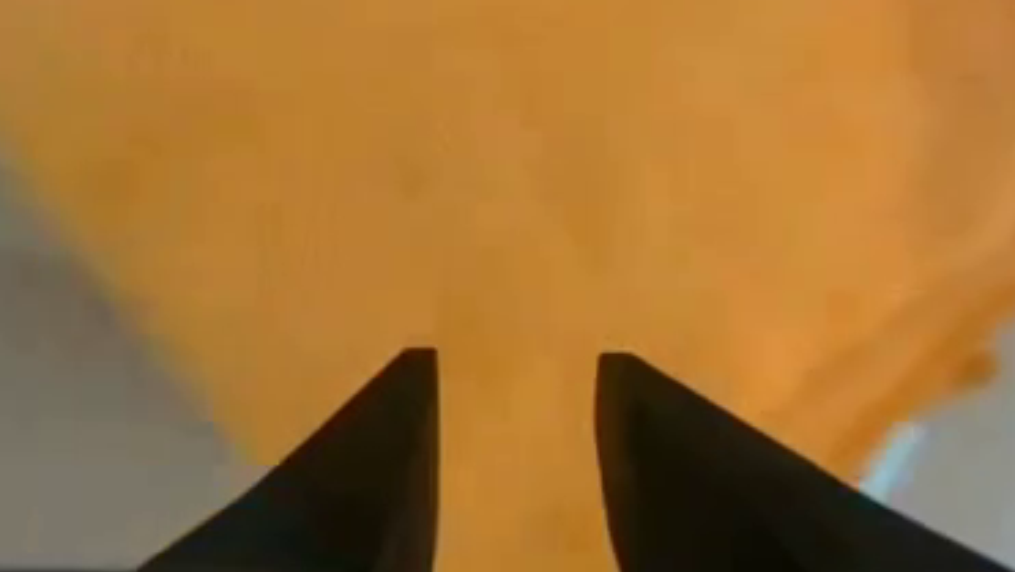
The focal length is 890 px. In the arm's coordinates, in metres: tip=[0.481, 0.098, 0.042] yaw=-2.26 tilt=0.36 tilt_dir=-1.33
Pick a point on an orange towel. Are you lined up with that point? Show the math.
Orange towel: at (526, 67)
Going straight down, the gripper lands at: (426, 340)
Error right in the image ≈ 0.018 m
Error up in the image ≈ 0.049 m
Image right, in the arm's axes = (cos(yaw), sin(yaw)) = (cos(-2.26), sin(-2.26)) = (-0.636, -0.772)
Image up, in the arm's axes = (-sin(yaw), cos(yaw)) = (0.772, -0.636)
Move = error right * image right + error up * image up = 0.018 * (-0.636, -0.772) + 0.049 * (0.772, -0.636) = (0.026, -0.045) m
Goal = tip + move = (0.481, 0.098) + (0.026, -0.045) = (0.507, 0.053) m
Distance to move = sqrt(0.026^2 + (-0.045)^2) = 0.052 m
Lined up (within 0.02 m)? 0.052 >= 0.02, so no
